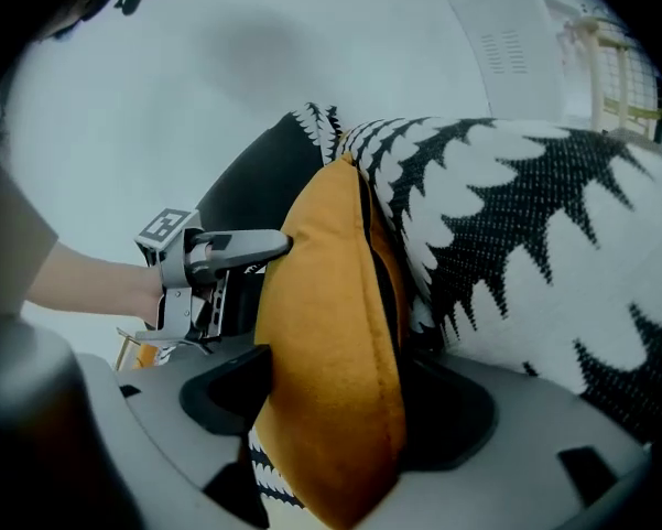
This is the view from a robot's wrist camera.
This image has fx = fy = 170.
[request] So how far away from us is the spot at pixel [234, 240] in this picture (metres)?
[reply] about 0.144 metres
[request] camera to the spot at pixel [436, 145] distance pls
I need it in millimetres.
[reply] about 74 millimetres
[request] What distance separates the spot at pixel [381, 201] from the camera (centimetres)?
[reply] about 13.9 centimetres
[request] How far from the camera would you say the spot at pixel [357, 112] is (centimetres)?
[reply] about 35.2 centimetres
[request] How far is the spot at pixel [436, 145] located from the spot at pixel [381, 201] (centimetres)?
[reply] about 6.8 centimetres
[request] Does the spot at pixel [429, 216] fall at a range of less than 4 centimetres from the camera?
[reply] no
